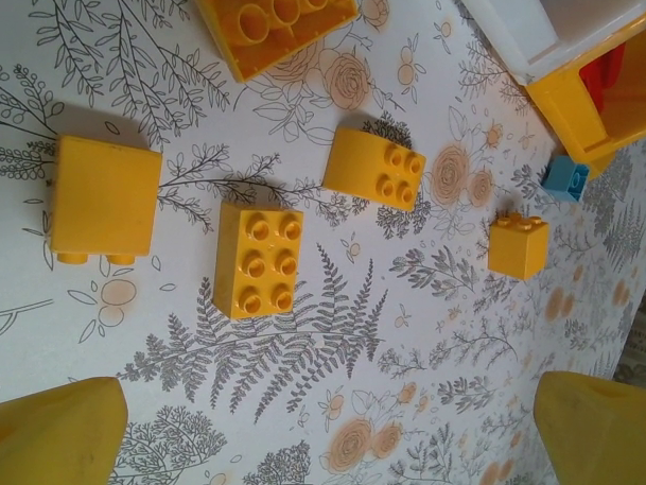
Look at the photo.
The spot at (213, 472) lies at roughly 8.4 inches from the camera.
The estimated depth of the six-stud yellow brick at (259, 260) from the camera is 6.8 inches.
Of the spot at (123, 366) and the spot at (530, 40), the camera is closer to the spot at (123, 366).
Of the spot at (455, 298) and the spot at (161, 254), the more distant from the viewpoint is the spot at (455, 298).
